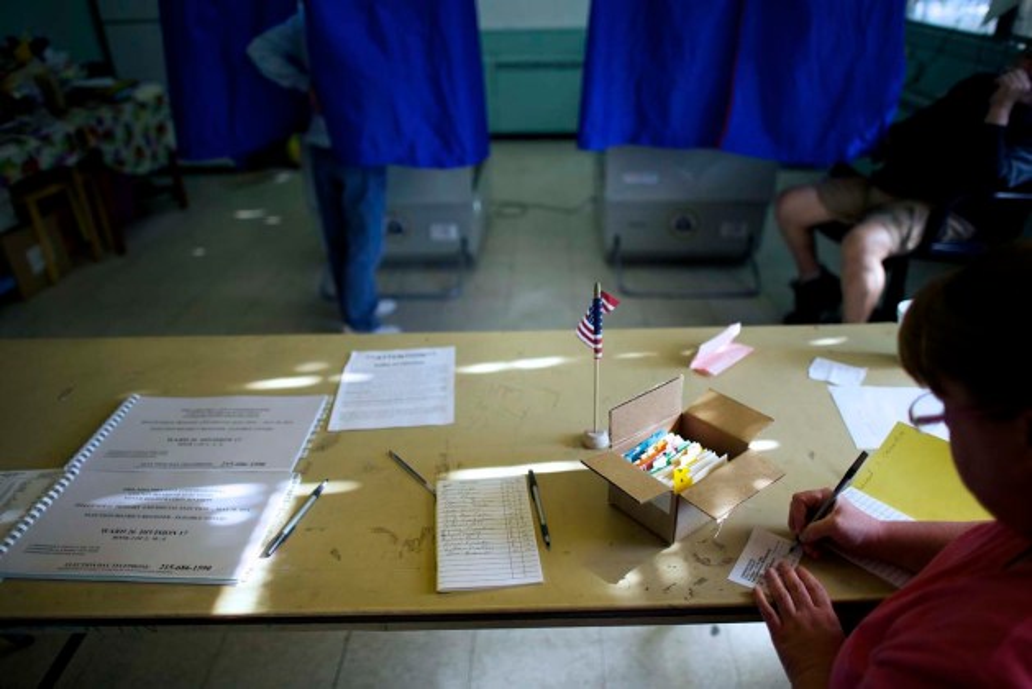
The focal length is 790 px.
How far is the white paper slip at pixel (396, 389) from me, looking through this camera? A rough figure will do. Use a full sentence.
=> The camera is separated from the white paper slip at pixel (396, 389) by 1.4 metres.
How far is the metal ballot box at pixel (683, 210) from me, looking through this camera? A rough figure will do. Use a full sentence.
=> The camera is separated from the metal ballot box at pixel (683, 210) by 3.1 metres.
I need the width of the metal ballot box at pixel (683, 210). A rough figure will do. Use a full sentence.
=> Measured across, the metal ballot box at pixel (683, 210) comes to 0.6 metres.
